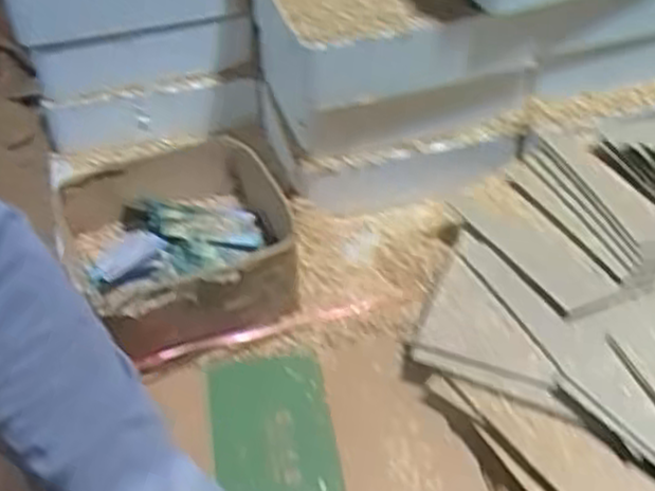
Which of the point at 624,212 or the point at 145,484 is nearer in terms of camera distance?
the point at 145,484

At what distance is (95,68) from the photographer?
0.943 meters

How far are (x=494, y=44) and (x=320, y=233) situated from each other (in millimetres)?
259

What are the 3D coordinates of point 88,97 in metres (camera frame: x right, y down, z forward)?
(-0.268, -0.166, 0.932)

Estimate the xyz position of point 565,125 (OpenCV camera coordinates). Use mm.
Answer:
(256, -129, 887)

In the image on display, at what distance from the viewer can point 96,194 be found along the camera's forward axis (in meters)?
0.760

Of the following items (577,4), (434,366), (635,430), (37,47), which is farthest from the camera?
(37,47)

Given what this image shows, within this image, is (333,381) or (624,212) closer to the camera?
(333,381)

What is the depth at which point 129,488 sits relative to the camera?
1.340ft

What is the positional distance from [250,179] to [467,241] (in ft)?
0.700

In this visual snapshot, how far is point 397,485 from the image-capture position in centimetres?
63.1

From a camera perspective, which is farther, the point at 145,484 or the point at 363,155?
the point at 363,155

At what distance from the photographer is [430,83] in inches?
31.67

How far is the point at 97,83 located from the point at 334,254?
13.55 inches

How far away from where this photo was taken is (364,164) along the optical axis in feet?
2.772

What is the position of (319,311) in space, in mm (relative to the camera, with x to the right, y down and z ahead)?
(-8, 59, 744)

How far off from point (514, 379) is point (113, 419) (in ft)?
1.152

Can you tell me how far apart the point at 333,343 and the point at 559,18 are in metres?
0.382

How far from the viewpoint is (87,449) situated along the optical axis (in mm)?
412

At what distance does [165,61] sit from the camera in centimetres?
95.3

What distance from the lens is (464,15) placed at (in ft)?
2.507

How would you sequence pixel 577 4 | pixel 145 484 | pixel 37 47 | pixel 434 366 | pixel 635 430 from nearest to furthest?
pixel 145 484
pixel 635 430
pixel 434 366
pixel 577 4
pixel 37 47

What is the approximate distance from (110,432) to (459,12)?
1.702ft
